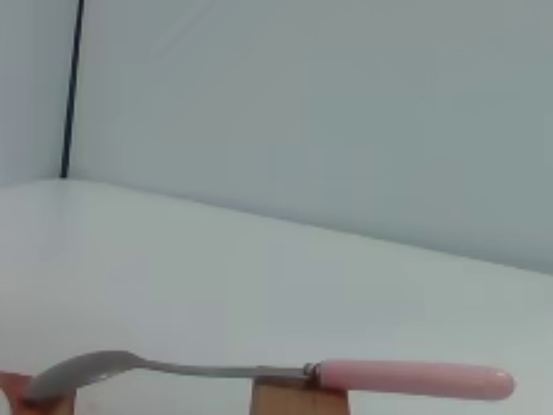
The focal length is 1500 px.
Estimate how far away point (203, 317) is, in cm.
63.9
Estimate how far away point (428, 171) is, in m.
0.839
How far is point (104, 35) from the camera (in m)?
0.914
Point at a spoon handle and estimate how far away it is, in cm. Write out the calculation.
Position in the image: (457, 381)
Edges: (314, 374), (514, 384)
Apparent size = √((514 - 314)² + (384 - 374)²) = 200 px
Real size ≈ 6.3 cm
Depth = focal length × real size / apparent size = 1500 × 6.3 / 200 = 47.2 cm
